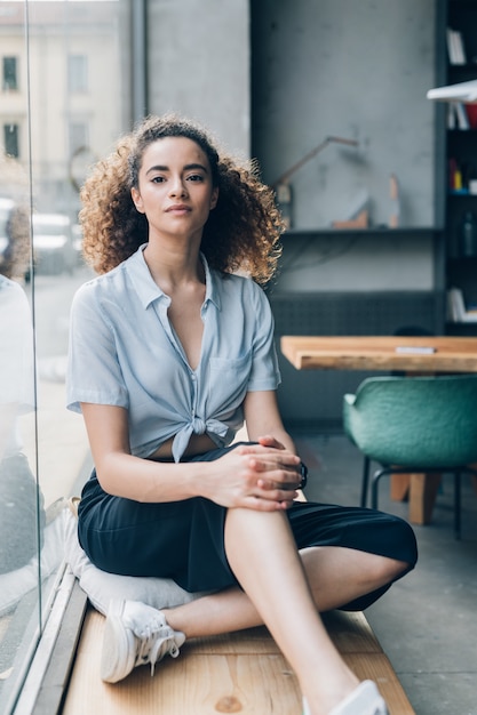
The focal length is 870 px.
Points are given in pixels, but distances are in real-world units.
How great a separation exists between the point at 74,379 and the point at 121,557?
39 cm

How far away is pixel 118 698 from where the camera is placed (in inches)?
61.9

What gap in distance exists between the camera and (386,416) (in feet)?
10.3

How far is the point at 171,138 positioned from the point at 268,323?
48 centimetres

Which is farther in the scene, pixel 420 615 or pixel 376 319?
pixel 376 319

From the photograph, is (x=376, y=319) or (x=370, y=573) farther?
(x=376, y=319)

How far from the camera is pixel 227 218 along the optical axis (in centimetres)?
221

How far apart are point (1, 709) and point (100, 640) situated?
1.25ft

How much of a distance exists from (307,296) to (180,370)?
3.62 meters

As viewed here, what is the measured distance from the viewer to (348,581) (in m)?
1.78

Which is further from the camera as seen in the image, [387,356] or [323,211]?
[323,211]

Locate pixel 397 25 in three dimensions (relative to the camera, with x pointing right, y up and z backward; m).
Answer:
(0.97, 2.03, -5.29)

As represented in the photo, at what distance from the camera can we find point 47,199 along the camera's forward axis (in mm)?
2344

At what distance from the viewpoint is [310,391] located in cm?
541

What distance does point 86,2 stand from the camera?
299 centimetres

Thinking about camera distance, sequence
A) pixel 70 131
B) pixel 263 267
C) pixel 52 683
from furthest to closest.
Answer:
pixel 70 131, pixel 263 267, pixel 52 683

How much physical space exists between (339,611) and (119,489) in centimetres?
63

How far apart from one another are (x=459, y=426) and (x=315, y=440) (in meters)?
2.20

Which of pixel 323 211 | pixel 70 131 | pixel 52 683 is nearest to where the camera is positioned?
pixel 52 683

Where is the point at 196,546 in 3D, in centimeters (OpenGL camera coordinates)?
(-8, -38, -173)

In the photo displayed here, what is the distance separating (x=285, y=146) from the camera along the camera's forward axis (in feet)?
17.5

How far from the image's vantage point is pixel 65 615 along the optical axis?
1859mm

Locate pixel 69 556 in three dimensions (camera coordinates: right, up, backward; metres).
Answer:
(-0.40, -0.48, -2.07)
